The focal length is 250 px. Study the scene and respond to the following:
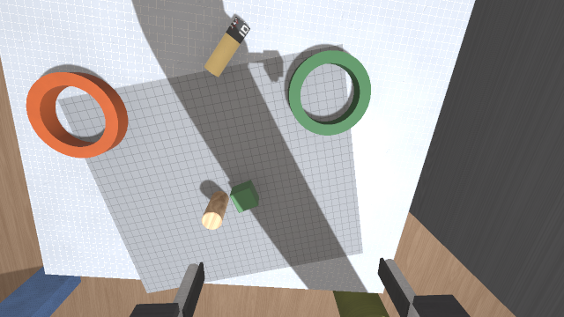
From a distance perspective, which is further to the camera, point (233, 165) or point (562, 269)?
point (562, 269)

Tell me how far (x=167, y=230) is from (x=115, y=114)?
189mm

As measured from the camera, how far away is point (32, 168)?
1.175 feet

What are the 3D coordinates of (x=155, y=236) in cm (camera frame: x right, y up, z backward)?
(-19.9, -12.3, -40.2)

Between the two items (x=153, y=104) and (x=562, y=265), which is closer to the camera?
(x=153, y=104)

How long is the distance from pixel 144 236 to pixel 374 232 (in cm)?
37.1

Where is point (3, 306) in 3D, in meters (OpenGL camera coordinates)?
(-1.339, -0.715, -1.226)

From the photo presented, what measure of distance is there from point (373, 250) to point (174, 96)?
0.393 metres

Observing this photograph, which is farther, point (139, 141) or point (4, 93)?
point (4, 93)

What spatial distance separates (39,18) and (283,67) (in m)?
0.294

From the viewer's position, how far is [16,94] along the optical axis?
1.071ft

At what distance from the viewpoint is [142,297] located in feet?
5.236

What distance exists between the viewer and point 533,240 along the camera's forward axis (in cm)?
45.0

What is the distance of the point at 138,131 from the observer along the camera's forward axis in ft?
1.143

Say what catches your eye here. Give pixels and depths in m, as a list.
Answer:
- cylinder [215, 210]: 0.328 m
- cube [244, 196]: 0.354 m
- battery [226, 47]: 0.301 m

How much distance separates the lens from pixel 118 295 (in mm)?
1582

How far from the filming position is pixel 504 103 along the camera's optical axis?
0.531 m

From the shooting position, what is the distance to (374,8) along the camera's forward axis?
0.316 m
